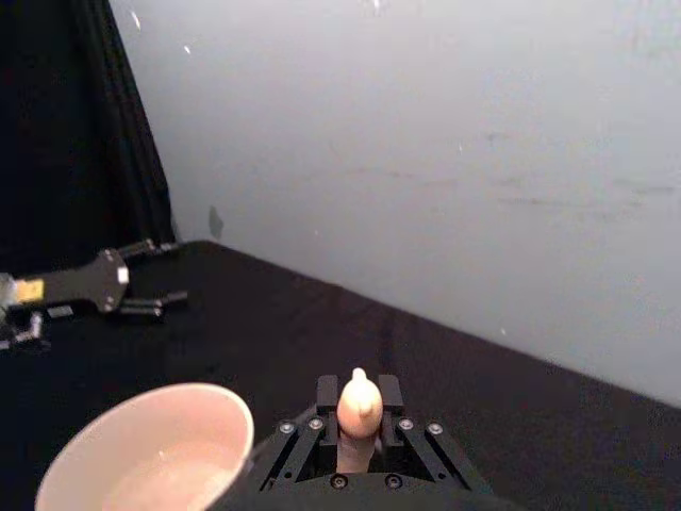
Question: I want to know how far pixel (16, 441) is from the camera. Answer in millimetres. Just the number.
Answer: 398

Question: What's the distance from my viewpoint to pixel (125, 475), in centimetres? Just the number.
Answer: 30.9

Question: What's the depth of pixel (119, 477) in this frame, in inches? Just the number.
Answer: 12.1

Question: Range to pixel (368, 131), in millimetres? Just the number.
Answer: 497

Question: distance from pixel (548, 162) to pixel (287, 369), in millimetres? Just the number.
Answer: 330

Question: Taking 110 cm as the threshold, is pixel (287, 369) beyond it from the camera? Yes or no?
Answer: no

